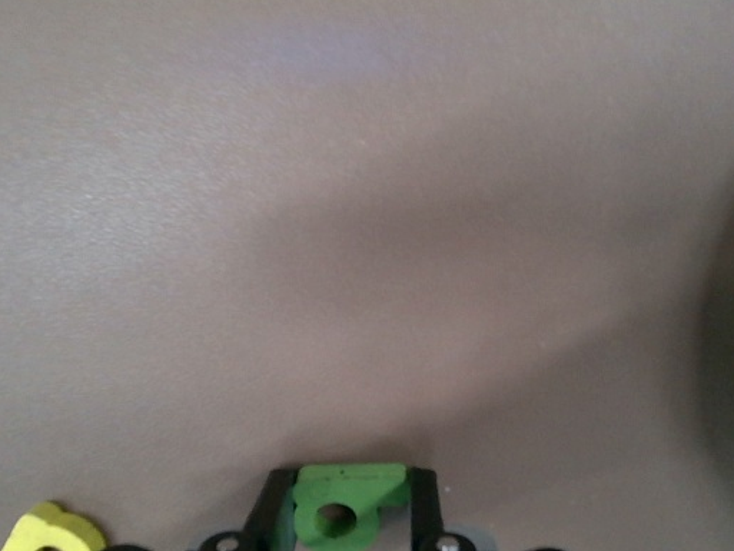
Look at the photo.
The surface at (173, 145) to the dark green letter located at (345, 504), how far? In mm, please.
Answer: 105
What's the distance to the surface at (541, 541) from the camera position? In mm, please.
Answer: 158
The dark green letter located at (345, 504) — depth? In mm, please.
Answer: 147
